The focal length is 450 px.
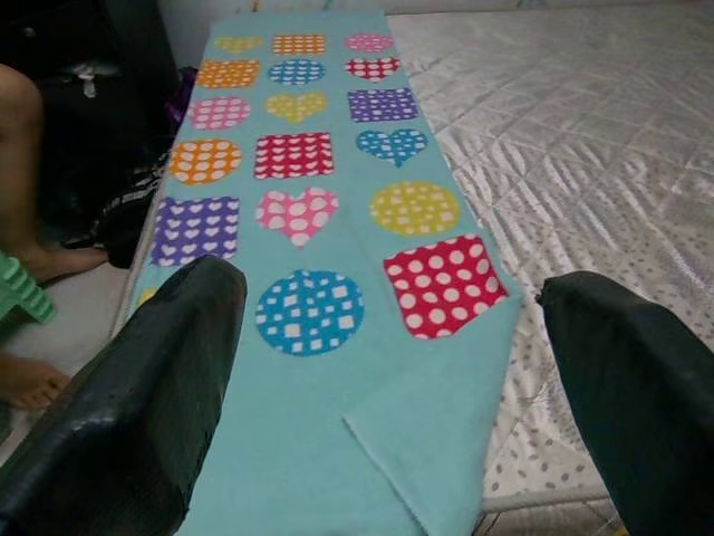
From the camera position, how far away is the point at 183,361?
67 millimetres

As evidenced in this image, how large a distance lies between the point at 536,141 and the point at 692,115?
33.6 centimetres

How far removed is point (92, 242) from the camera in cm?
118.6

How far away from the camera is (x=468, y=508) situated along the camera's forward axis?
0.366 metres

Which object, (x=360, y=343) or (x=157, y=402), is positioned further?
(x=360, y=343)

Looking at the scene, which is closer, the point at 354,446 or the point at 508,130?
the point at 354,446

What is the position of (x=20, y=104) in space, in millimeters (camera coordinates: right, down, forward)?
(-631, -299, 852)

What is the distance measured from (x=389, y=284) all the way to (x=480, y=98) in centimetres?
56.2

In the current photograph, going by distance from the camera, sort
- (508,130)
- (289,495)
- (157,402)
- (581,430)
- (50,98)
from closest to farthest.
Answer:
(157,402) < (581,430) < (289,495) < (508,130) < (50,98)

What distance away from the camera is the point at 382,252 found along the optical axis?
0.605 m

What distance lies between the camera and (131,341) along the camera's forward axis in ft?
0.212

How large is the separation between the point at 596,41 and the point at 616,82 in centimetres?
26.2

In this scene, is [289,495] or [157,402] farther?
[289,495]

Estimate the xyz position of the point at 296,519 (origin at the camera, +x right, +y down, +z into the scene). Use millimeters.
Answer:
(-50, 209, 373)

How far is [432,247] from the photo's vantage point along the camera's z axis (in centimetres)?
60.8

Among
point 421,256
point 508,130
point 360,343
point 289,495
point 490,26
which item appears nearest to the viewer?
point 289,495

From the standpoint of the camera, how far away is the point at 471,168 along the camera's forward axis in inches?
29.59

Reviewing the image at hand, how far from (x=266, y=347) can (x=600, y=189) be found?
0.560m

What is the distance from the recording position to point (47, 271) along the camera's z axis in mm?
1059

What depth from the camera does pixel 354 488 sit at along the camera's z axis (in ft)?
1.271

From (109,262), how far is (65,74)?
1.467 ft

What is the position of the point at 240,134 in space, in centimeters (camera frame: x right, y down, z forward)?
(-21.4, -23.6, 83.0)

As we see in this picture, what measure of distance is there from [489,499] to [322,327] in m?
0.237
